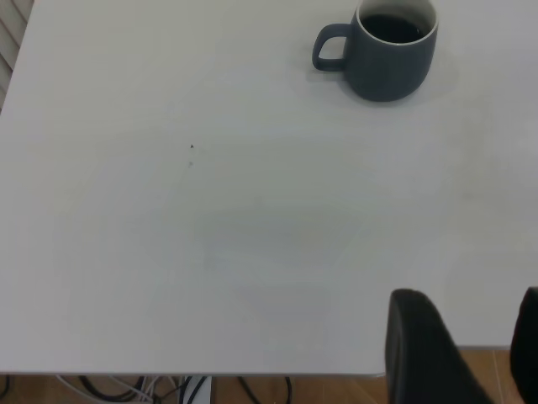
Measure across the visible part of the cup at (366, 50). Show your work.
True span ≈ 12.8 cm
Edges: (313, 50), (433, 50)
Span in pixels = 433 − 313 = 120 px
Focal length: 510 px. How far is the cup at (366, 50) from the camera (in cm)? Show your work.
Depth = focal length × true span ÷ span in pixels = 510 × 12.8 ÷ 120 = 54.4 cm
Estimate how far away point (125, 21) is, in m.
0.633
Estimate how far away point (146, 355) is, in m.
0.456
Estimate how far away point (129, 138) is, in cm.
55.8
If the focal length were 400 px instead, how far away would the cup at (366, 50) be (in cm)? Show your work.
Depth = focal length × true span ÷ span in pixels = 400 × 12.8 ÷ 120 = 42.7 cm
